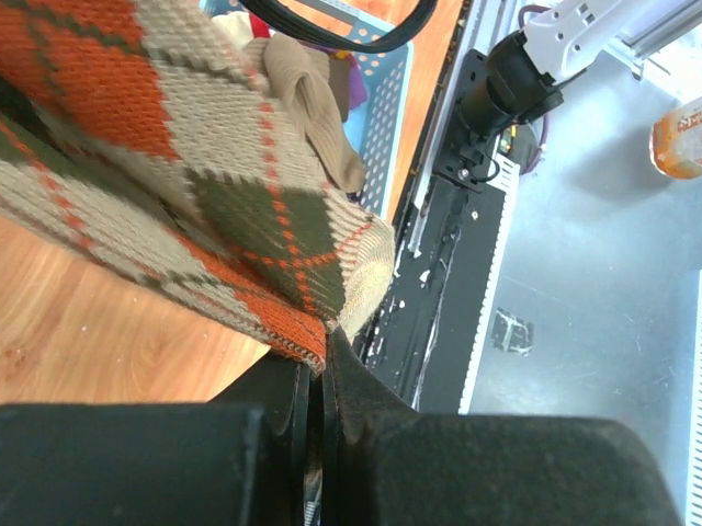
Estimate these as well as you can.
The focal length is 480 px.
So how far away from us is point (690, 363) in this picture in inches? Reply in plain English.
I'd estimate 26.6 inches.

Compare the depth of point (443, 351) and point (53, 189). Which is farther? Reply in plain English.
Point (443, 351) sits farther back.

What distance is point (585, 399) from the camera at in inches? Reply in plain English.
23.1 inches or so.

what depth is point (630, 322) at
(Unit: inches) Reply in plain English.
The camera is 25.5 inches from point (630, 322).

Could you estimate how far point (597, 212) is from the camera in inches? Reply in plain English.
26.5 inches from the camera.

